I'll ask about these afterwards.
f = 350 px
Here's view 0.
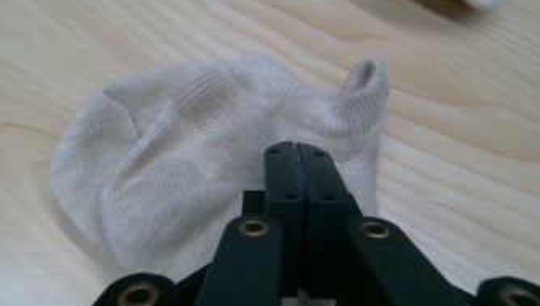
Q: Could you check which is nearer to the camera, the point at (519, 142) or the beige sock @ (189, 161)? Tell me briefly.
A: The beige sock @ (189, 161).
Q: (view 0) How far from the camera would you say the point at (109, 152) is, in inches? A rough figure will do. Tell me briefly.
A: Somewhere near 4 in.
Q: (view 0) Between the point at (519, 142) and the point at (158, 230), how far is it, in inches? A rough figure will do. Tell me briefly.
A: Approximately 5 in.
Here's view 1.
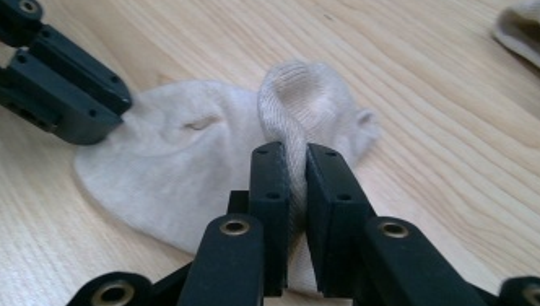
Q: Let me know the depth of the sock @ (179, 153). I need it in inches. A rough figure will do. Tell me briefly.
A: Roughly 5 in.
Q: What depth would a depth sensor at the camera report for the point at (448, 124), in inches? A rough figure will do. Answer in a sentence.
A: I'd estimate 7 in.
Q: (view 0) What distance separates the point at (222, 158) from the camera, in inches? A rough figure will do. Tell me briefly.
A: Depth: 4 in.
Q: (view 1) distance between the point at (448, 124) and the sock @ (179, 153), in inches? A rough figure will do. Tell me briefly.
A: About 5 in.
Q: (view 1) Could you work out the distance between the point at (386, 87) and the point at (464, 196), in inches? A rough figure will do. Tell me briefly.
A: Around 3 in, point to point.
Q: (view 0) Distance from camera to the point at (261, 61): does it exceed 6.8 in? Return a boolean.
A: false
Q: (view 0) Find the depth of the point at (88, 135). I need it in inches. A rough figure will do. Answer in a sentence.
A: That's 4 in.
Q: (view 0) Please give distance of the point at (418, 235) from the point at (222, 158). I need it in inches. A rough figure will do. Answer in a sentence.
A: It's about 3 in.
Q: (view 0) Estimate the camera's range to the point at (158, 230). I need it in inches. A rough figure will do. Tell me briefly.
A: Roughly 3 in.
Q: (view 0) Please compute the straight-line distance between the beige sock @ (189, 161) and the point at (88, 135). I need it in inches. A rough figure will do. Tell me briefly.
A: Straight line: 1 in.
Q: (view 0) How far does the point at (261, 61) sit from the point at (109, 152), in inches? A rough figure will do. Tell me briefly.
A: approx 2 in
